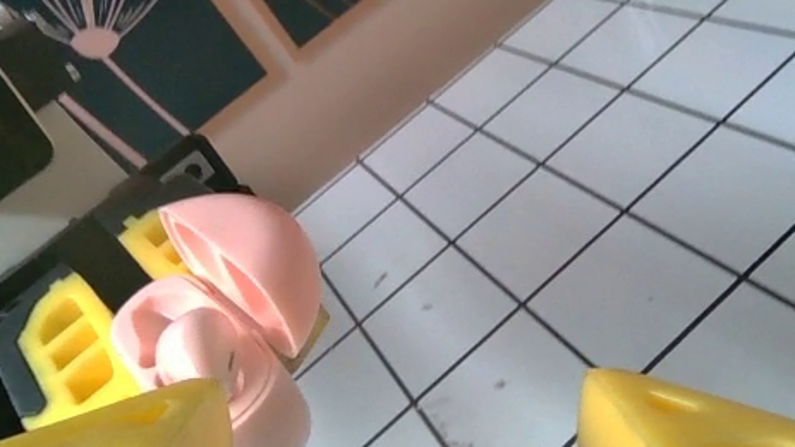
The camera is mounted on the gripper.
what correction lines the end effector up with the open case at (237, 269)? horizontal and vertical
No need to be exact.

Left by 3 centimetres; up by 0 centimetres

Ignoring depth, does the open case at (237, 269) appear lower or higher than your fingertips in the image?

Higher

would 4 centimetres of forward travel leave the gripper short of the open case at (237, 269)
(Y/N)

N

